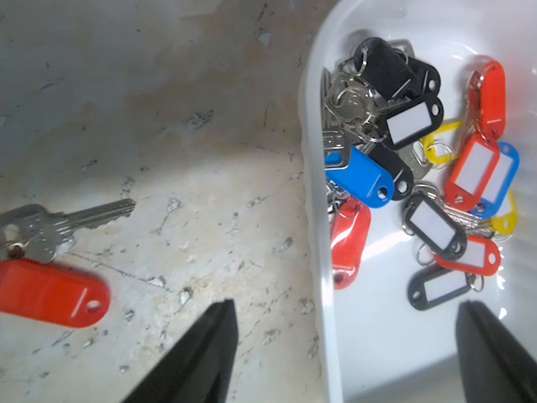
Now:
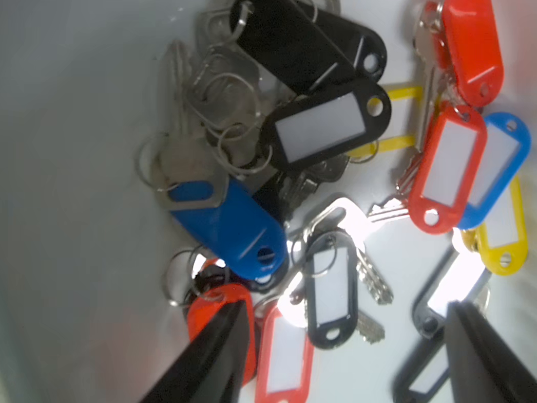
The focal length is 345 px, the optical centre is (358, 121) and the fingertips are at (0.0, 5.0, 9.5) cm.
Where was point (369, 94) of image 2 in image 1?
[433, 103]
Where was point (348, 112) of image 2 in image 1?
[422, 113]
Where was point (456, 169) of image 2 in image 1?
[477, 172]
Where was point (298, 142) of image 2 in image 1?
[397, 130]
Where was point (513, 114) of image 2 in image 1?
[510, 144]
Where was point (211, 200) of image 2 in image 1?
[340, 164]
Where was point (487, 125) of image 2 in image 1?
[498, 148]
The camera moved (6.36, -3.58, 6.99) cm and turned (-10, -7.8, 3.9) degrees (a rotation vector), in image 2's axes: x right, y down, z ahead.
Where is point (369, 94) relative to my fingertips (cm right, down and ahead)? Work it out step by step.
In image 1: (433, 103)
Lens distortion: small
With the camera's turn undone = (433, 103) rotated by (10, 7.8, -3.9) degrees = (483, 32)
Parallax in x = 483 - 369 = 114 px
Pixels from centre = 483 - 358 = 125 px
Depth = (focal length * move right - pixels from centre * move ahead) / parallax = (345 * 6.36 - 125 * 6.99) / 114 = (2194.2 - 873.75) / 114 = 1320.45 / 114 = 11.6 cm
Right of the camera = (x - centre x) * depth / focal length = (369 - 358) * 11.6 / 345 = 0.4 cm
Down from the camera = (y - centre y) * depth / focal length = (94 - 121) * 11.6 / 345 = -0.9 cm
Offset = (right, down, depth) - fingertips = (0.4, -0.9, 11.6) - (0.0, 5.0, 9.5) = (0.4, -5.9, 2.1) cm
Between the fingers? no
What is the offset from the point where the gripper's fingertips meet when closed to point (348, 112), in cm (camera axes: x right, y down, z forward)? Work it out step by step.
In image 1: (422, 113)
Lens distortion: small
With the camera's turn undone = (422, 113) rotated by (10, 7.8, -3.9) degrees = (471, 44)
Parallax in x = 471 - 348 = 123 px
Pixels from centre = 471 - 358 = 113 px
Depth = (focal length * move right - pixels from centre * move ahead) / parallax = (345 * 6.36 - 113 * 6.99) / 123 = (2194.2 - 789.87) / 123 = 1404.33 / 123 = 11.4 cm
Right of the camera = (x - centre x) * depth / focal length = (348 - 358) * 11.4 / 345 = -0.3 cm
Down from the camera = (y - centre y) * depth / focal length = (112 - 121) * 11.4 / 345 = -0.3 cm
Offset = (right, down, depth) - fingertips = (-0.3, -0.3, 11.4) - (0.0, 5.0, 9.5) = (-0.3, -5.3, 1.9) cm
Between the fingers? no
